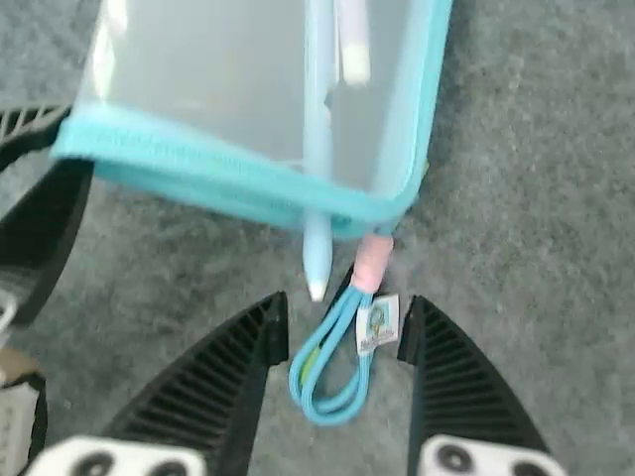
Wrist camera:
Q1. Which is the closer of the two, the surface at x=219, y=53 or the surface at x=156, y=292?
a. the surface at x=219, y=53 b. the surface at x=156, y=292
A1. a. the surface at x=219, y=53

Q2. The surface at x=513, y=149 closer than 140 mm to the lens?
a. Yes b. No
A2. b. No

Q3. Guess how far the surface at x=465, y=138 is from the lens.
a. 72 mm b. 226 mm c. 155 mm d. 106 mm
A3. b. 226 mm

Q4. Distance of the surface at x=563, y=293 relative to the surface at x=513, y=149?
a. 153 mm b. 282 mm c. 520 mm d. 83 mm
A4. d. 83 mm

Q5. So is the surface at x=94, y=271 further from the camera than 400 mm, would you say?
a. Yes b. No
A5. b. No

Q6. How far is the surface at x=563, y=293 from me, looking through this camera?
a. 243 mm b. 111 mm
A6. a. 243 mm

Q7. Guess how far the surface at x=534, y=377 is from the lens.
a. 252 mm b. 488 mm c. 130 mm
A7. a. 252 mm

